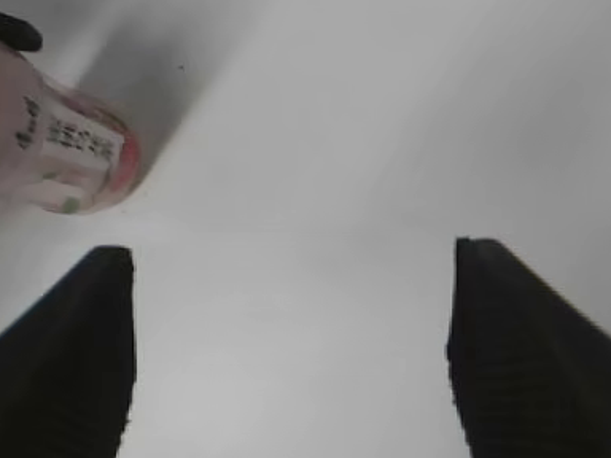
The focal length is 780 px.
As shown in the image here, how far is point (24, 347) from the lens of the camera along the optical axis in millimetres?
89

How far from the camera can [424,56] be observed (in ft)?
1.398

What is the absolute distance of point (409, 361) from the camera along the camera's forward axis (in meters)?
0.424

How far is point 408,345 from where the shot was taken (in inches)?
16.70

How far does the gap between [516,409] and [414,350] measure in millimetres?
333

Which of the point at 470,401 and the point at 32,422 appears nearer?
the point at 32,422

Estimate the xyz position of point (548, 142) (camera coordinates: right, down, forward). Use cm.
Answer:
(13.0, -4.7, 41.8)

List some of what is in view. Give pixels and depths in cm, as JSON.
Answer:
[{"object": "bottle", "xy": [13, 128], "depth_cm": 28.1}]

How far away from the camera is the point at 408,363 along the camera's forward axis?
0.424 m

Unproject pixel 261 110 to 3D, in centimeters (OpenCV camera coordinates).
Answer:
(-2.5, -6.7, 43.5)

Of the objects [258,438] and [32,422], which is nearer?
[32,422]

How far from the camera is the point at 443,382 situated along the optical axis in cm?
42.2

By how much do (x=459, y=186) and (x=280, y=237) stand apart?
101mm

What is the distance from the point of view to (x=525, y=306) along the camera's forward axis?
0.319ft

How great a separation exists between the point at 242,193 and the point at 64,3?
0.156 m

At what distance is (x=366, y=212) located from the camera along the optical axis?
1.404 ft

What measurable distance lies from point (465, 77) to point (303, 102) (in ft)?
0.298
